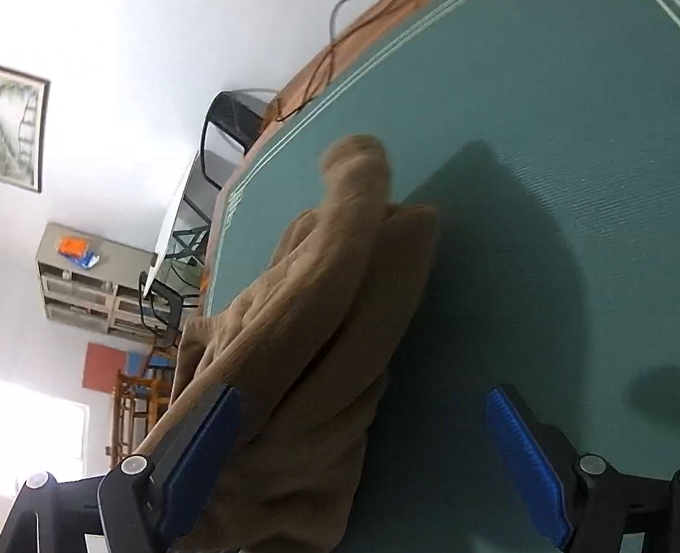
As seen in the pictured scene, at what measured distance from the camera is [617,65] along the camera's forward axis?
0.442ft

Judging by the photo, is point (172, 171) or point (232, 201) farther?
point (172, 171)

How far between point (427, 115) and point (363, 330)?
184 mm

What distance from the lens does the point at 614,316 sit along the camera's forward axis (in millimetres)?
122

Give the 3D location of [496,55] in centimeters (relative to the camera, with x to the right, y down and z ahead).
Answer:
(10.7, -15.7, 21.2)

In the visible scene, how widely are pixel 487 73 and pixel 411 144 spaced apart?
0.080m

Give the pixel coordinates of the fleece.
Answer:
(309, 358)

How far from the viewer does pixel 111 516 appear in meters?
0.051

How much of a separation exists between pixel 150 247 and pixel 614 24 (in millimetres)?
3358

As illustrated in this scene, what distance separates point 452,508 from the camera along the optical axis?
15.6 centimetres

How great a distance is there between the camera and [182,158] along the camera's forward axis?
2.156 m

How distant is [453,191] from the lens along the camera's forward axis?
0.713 ft

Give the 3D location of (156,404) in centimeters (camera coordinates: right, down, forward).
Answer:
(-151.7, 102.7, 266.0)

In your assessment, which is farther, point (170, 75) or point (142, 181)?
point (142, 181)

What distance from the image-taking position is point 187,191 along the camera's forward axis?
85.14 inches

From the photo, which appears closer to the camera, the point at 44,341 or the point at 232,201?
the point at 232,201

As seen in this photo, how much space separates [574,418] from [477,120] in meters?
0.184

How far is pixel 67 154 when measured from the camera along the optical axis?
1.963 m
